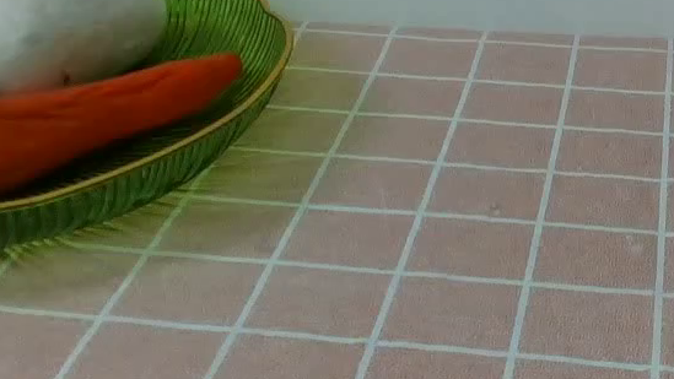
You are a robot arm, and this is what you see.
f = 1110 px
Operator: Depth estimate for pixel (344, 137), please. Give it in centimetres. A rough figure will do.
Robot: About 53 cm.
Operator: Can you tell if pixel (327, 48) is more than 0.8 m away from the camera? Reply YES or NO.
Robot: NO
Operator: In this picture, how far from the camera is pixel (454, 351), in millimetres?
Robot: It's roughly 395 mm from the lens.
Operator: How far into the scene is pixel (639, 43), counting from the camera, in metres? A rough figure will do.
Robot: Approximately 0.58 m.
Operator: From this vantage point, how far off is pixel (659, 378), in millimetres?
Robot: 371 mm from the camera.
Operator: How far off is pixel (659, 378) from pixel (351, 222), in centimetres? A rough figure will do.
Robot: Roughly 15 cm in a straight line.
